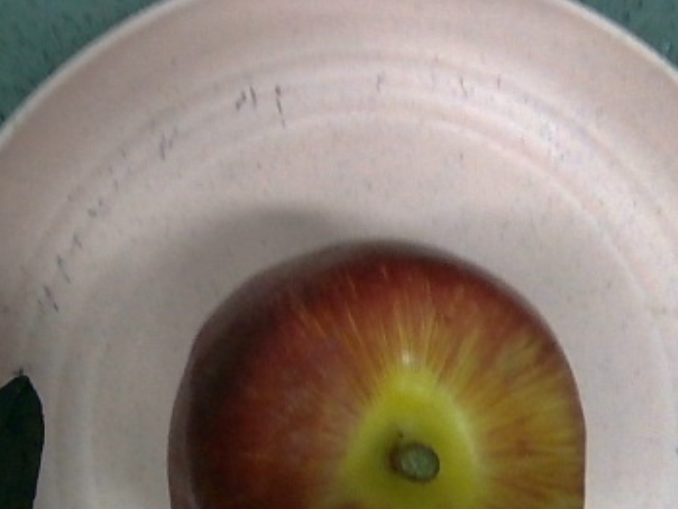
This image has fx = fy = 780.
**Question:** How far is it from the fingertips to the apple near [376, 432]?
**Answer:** 0.02 m

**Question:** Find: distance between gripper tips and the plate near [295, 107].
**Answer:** 0.11 m

